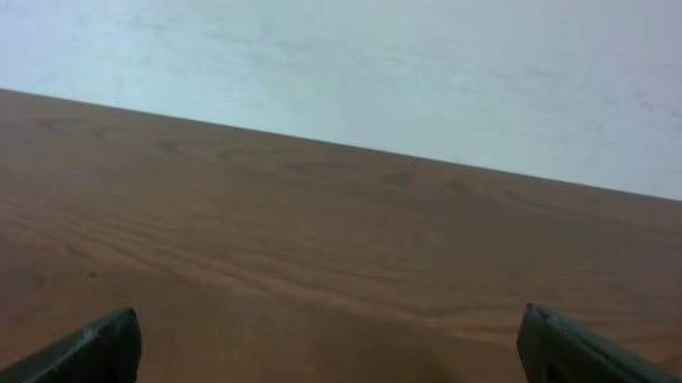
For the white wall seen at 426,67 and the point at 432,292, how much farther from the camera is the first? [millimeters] 188
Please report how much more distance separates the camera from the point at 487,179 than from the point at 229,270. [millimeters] 232
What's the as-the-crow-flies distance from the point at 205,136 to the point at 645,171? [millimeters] 648
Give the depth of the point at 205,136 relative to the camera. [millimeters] 577
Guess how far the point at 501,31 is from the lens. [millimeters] 509
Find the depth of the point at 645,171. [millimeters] 571
